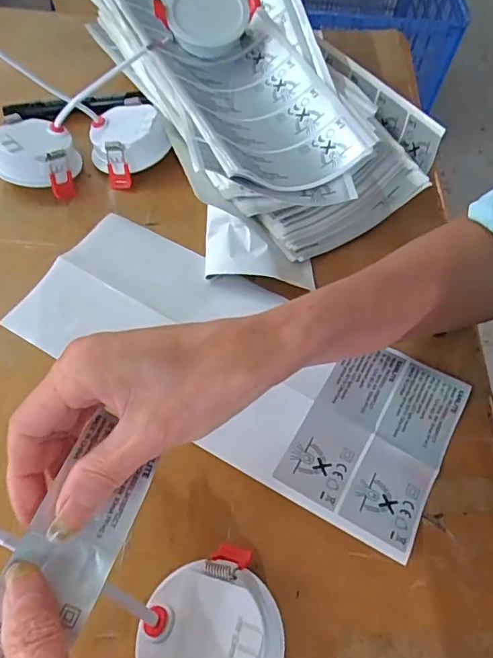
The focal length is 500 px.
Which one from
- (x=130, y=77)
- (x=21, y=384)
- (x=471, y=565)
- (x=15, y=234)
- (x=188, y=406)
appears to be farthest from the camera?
(x=130, y=77)

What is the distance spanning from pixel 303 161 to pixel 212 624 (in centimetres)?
31.5

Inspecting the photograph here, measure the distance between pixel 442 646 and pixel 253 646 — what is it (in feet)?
0.35

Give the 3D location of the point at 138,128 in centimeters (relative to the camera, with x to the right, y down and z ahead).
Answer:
(-9.0, -16.6, 41.1)

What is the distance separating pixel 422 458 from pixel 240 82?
1.126 ft

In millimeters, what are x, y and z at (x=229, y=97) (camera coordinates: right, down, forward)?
(-15, -198, 426)

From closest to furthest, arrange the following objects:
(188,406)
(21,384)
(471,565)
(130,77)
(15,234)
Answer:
(188,406) < (471,565) < (21,384) < (15,234) < (130,77)

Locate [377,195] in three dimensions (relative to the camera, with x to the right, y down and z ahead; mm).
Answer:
(107, -109, 408)

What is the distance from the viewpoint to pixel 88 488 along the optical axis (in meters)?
0.21

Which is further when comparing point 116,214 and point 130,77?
point 130,77

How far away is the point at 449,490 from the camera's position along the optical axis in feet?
0.98

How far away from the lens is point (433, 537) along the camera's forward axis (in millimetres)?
284

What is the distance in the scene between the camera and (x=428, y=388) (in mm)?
330

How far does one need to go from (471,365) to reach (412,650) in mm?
178

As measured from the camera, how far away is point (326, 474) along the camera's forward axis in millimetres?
299

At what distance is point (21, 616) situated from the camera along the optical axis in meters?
0.18

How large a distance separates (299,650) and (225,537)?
66 millimetres

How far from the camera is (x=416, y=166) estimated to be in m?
0.41

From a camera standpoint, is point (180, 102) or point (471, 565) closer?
point (471, 565)

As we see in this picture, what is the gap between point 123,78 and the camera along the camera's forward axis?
0.46 m

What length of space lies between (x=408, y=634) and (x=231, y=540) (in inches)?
4.02

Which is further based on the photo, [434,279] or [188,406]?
[434,279]

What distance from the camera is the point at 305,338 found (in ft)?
0.73
